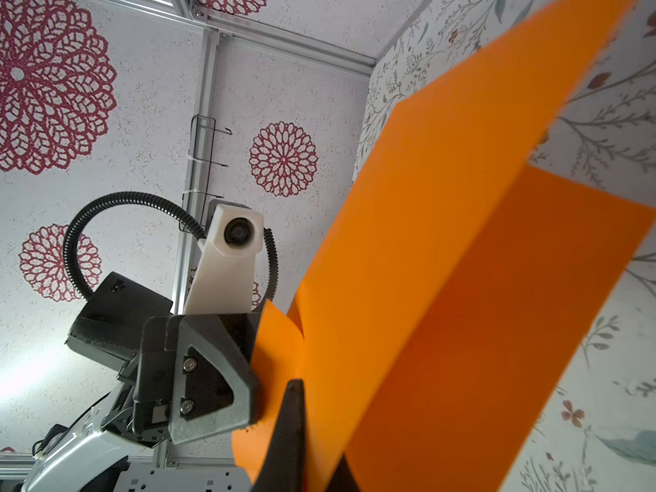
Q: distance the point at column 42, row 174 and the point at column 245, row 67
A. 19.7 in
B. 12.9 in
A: A.
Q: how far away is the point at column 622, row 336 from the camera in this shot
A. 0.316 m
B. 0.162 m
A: B.
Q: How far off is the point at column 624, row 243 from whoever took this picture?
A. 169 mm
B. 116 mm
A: A.
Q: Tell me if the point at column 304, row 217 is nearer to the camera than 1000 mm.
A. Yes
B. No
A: A.
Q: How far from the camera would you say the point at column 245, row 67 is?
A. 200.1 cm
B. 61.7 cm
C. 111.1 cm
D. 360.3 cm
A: B.
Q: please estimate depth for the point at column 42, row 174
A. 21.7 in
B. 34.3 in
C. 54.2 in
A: A.
